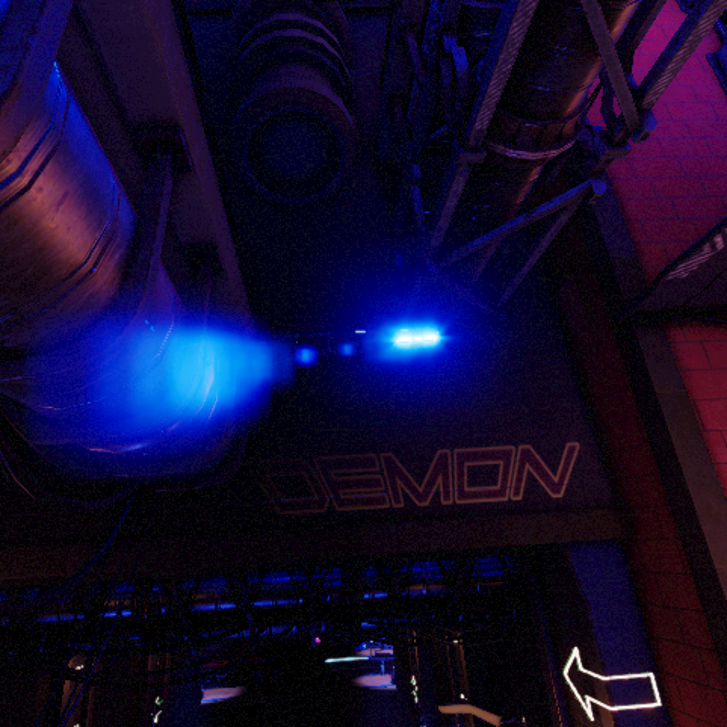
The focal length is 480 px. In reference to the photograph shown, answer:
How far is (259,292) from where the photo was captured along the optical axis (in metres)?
10.6

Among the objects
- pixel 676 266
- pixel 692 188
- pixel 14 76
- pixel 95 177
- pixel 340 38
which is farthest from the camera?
pixel 340 38

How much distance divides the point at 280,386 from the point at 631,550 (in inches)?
278

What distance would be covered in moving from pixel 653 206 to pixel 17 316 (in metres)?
10.5

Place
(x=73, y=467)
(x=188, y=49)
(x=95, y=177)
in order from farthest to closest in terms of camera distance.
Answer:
(x=73, y=467) → (x=188, y=49) → (x=95, y=177)

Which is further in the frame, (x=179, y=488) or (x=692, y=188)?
(x=692, y=188)

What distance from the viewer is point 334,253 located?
11.3 meters

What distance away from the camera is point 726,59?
10991mm

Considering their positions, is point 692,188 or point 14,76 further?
point 692,188

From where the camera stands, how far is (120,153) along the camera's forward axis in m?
3.73

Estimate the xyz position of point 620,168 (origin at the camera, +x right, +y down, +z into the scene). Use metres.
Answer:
(5.02, -3.87, 9.84)

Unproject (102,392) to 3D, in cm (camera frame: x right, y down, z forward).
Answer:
(-213, 23, 378)

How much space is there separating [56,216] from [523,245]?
437 inches

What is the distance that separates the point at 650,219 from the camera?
9.42 metres

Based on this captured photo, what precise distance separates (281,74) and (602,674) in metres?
12.6

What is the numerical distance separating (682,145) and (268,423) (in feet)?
33.0

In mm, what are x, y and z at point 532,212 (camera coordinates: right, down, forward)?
(2527, -2300, 7459)

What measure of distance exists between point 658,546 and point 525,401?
3.19 meters

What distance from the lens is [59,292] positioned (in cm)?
268

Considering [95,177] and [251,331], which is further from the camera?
[251,331]

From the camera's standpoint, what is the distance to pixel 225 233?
17.6 ft

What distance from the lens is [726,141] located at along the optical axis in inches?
408

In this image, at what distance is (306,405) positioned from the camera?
9.53 metres
